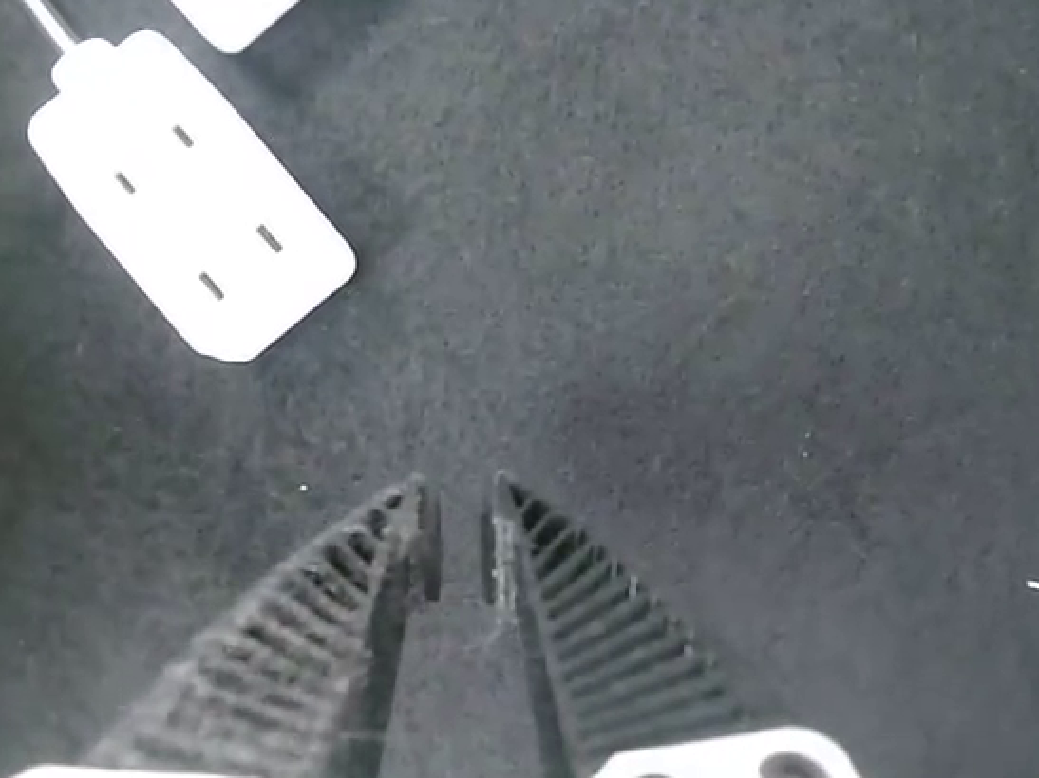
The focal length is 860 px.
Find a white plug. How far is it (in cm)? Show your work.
Position in the image: (156, 160)
Endpoints: (68, 196), (207, 80)
Apparent span = sqrt((207 - 68)**2 + (196 - 80)**2) = 181 px
Real span ~ 3.0 cm
Distance = focal length * real span / apparent span = 860 * 3.0 / 181 = 14.3 cm
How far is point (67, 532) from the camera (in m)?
0.16
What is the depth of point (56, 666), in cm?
15.9
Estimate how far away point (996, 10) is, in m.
0.16
